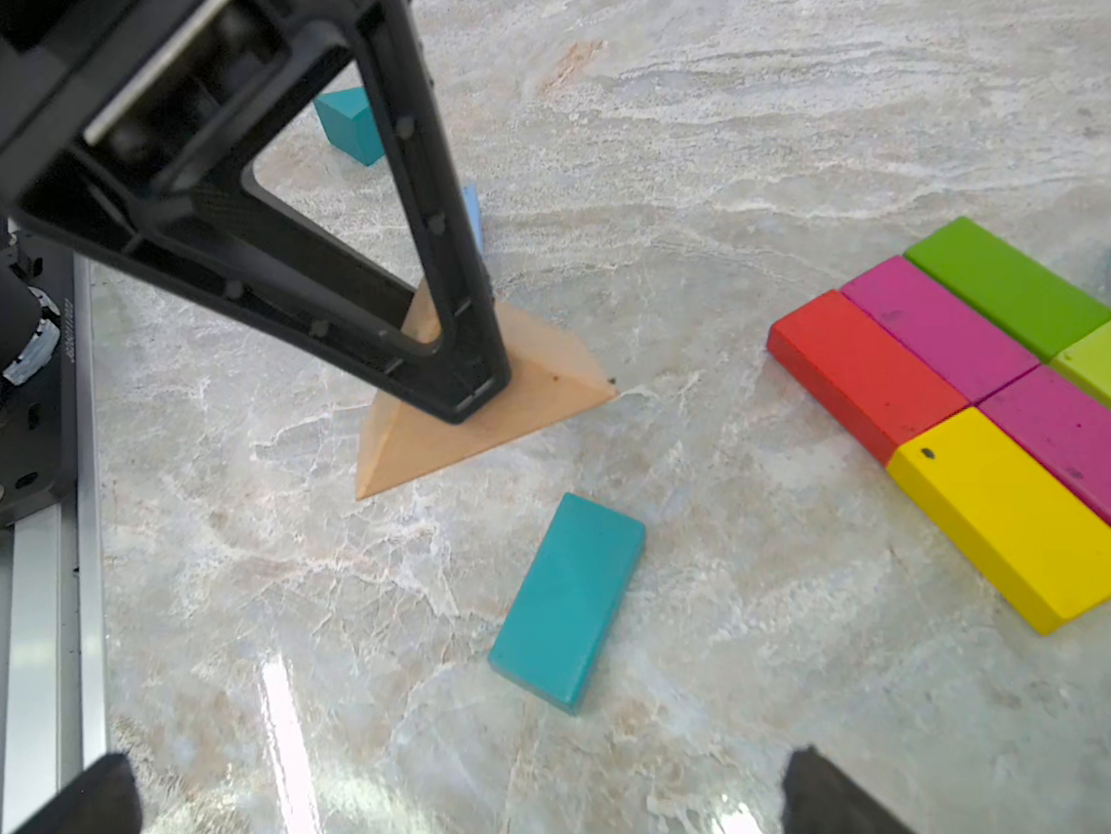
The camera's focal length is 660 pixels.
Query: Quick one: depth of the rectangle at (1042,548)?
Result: approximately 19.0 cm
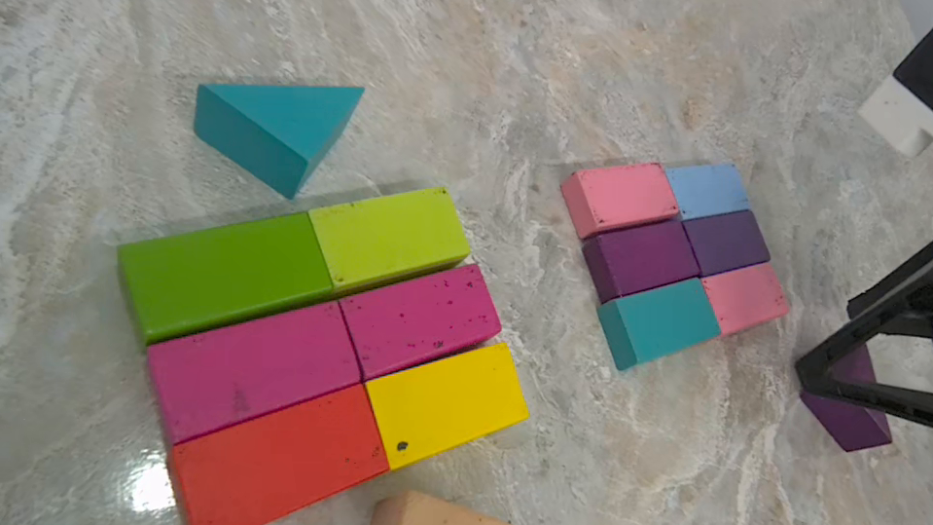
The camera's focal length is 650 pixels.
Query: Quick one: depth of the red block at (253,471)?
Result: approximately 19.9 cm
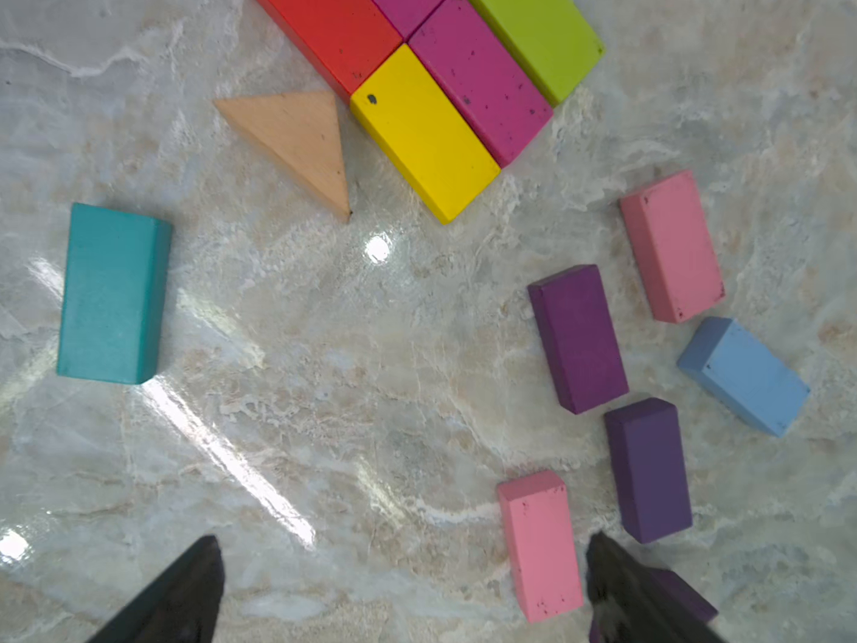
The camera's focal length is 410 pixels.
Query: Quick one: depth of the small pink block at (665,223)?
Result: approximately 18.7 cm
